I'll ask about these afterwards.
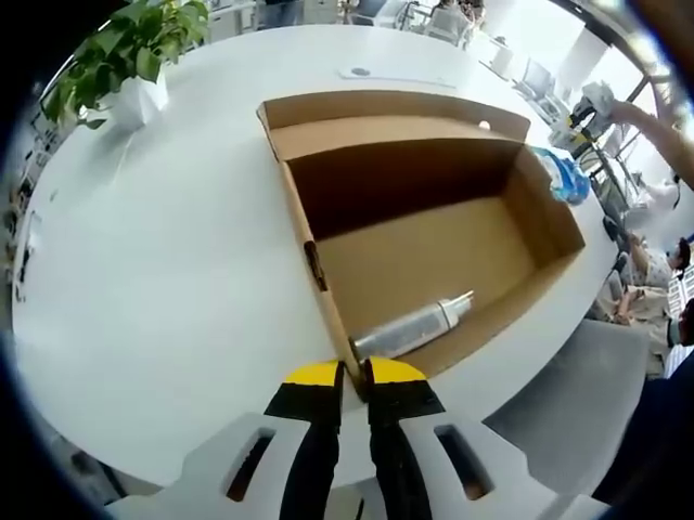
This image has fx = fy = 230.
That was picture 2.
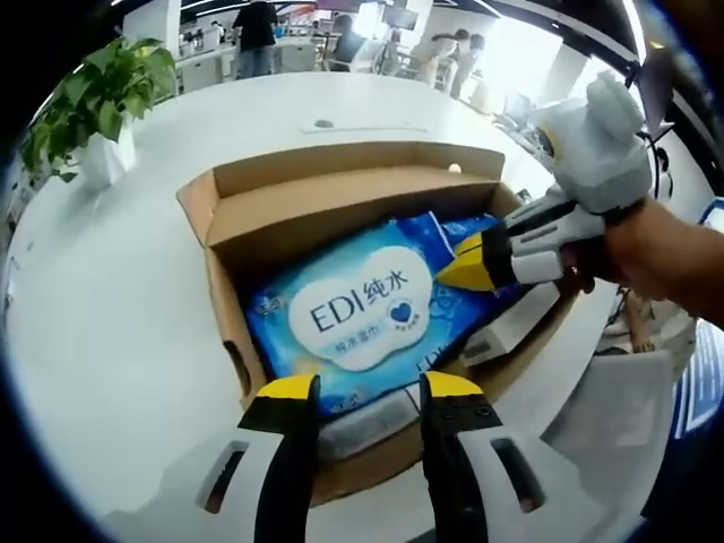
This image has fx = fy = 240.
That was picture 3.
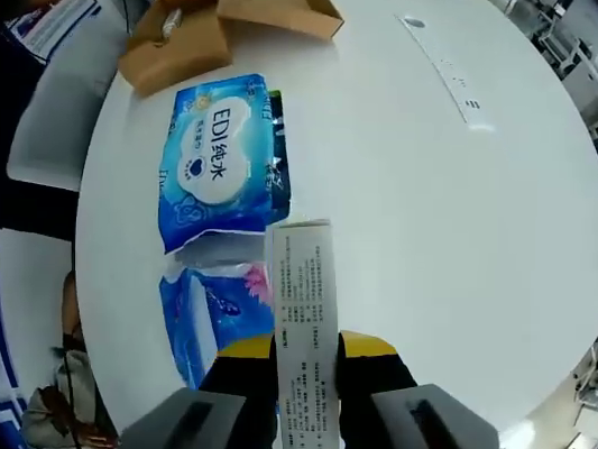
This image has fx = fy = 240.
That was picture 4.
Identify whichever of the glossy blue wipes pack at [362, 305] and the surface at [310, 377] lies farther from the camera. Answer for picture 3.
The glossy blue wipes pack at [362, 305]
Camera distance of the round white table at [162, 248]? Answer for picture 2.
Around 18.7 cm
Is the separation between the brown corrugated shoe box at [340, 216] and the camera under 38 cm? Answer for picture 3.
Yes
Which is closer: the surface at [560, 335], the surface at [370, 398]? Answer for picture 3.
The surface at [370, 398]
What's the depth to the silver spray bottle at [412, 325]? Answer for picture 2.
Around 17.1 cm
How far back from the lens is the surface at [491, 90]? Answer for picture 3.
Around 302.2 cm
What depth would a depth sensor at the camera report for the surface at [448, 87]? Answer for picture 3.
Around 261.9 cm
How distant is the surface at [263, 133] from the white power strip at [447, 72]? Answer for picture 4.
Around 29.7 cm
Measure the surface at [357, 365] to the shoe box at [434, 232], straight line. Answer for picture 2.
Around 17.6 cm
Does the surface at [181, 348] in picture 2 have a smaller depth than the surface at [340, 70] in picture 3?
Yes
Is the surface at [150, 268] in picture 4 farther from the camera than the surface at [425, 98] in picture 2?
No
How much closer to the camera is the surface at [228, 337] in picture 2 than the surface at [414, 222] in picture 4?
3.4 cm
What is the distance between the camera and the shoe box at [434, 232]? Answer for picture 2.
Around 23.4 cm
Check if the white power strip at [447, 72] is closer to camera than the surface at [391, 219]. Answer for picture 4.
No
